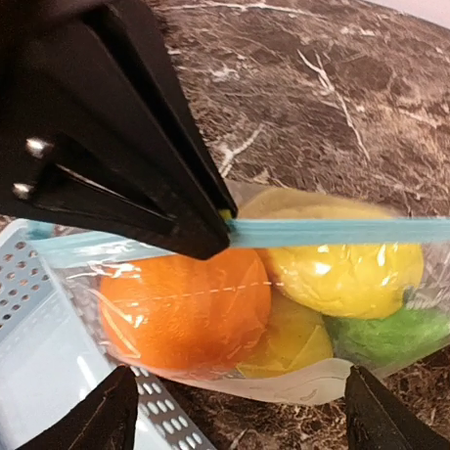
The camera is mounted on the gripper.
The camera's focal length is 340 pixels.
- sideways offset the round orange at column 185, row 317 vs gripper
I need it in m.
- My estimate is 0.020 m to the left.
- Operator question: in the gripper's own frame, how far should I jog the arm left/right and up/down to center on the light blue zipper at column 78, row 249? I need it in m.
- You'd move 0.064 m to the left and 0.023 m up.
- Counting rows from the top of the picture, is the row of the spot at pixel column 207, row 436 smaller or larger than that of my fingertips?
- The row number is larger for the spot at pixel column 207, row 436.
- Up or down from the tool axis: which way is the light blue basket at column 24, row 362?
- It's down.
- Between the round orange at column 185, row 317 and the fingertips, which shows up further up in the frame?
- The round orange at column 185, row 317 is further up in the frame.
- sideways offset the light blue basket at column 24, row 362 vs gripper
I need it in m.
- My estimate is 0.199 m to the left.
